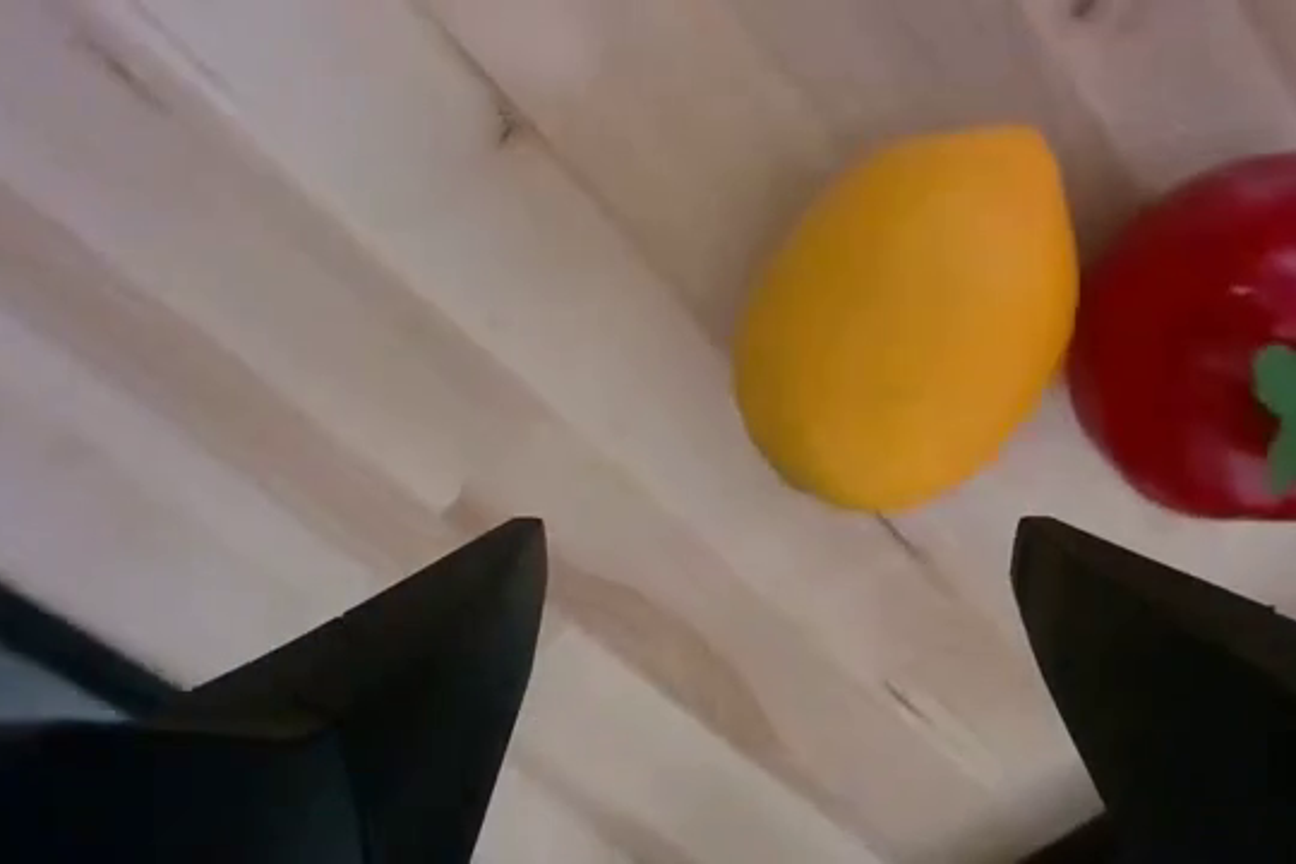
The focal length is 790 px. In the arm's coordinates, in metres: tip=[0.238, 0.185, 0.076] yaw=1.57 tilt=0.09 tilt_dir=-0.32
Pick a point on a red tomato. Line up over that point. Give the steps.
Red tomato: pixel (1234, 265)
Going straight down, the gripper lands at: (790, 432)
Gap right in the image ≈ 0.075 m
Gap up in the image ≈ 0.031 m
Image right, in the arm's axes = (cos(yaw), sin(yaw)) = (cos(1.57), sin(1.57)) = (0.001, 1.000)
Image up, in the arm's axes = (-sin(yaw), cos(yaw)) = (-1.000, 0.001)
Move = gap right × image right + gap up × image up = 0.075 × (0.001, 1.000) + 0.031 × (-1.000, 0.001) = (-0.031, 0.075) m
Target = tip + move = (0.238, 0.185) + (-0.031, 0.075) = (0.207, 0.260) m
Length of the move = √((-0.031)² + 0.075²) = 0.081 m
Lined up before moving (within 0.02 m)? 0.081 ≥ 0.02, so no
